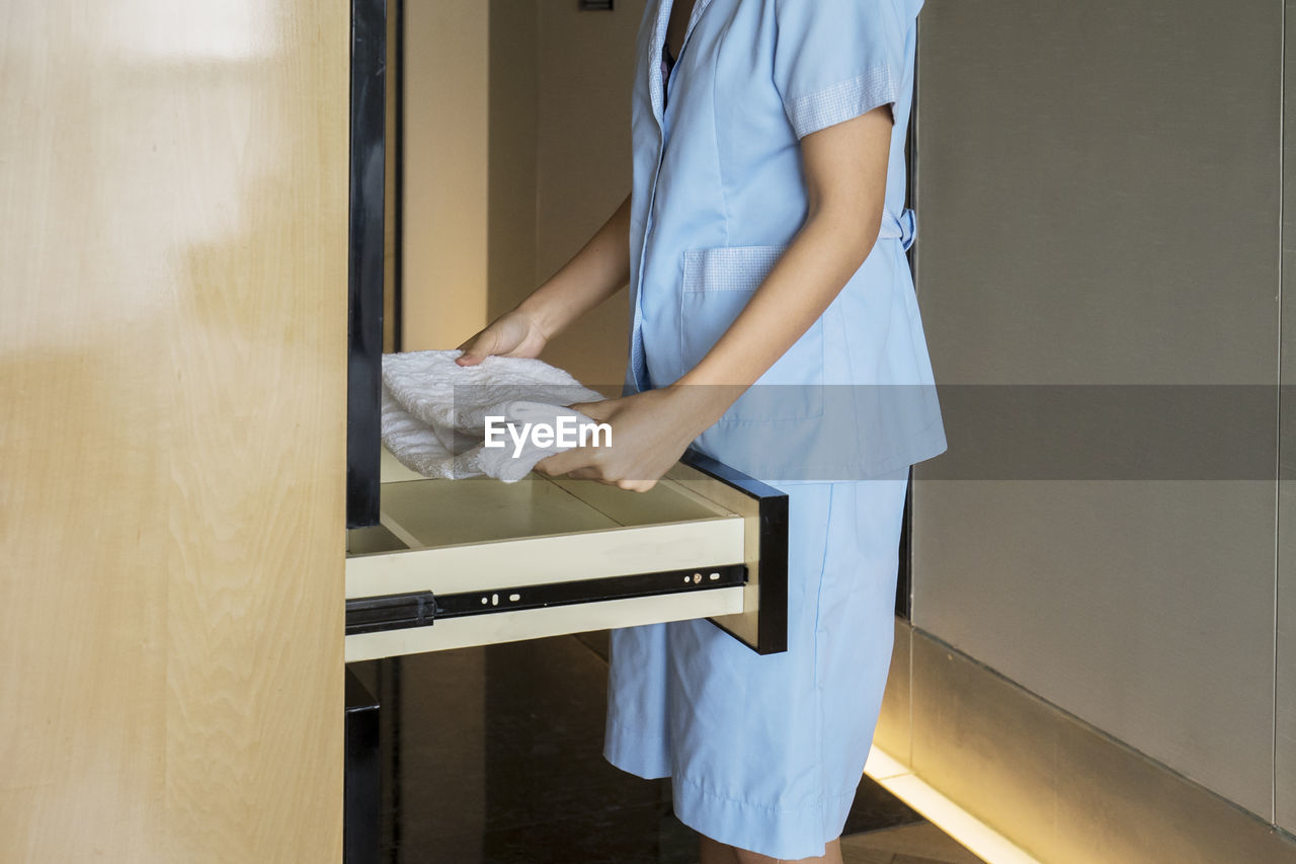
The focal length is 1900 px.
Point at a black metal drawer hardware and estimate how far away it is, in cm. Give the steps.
Position in the image: (529, 596)
Endpoints: (346, 615), (743, 572)
Apparent size = sqrt((743 - 346)**2 + (615 - 572)**2) = 399 px
Physical size ~ 37.1 cm
Distance from the camera = focal length * physical size / apparent size = 1900 * 37.1 / 399 = 176.7 cm
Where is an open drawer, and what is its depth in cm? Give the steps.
Position in the image: (564, 559)
Endpoints: (346, 571), (786, 548)
Apparent size = sqrt((786 - 346)**2 + (571 - 548)**2) = 441 px
Physical size ~ 42.5 cm
Distance from the camera = focal length * physical size / apparent size = 1900 * 42.5 / 441 = 183.1 cm
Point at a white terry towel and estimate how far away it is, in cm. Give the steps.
Position in the image: (463, 410)
Endpoints: (383, 415), (600, 397)
Apparent size = sqrt((600 - 383)**2 + (415 - 397)**2) = 218 px
Physical size ~ 23.6 cm
Distance from the camera = focal length * physical size / apparent size = 1900 * 23.6 / 218 = 205.7 cm
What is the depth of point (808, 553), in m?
2.02
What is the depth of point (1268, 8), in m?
2.45
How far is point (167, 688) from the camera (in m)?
1.53
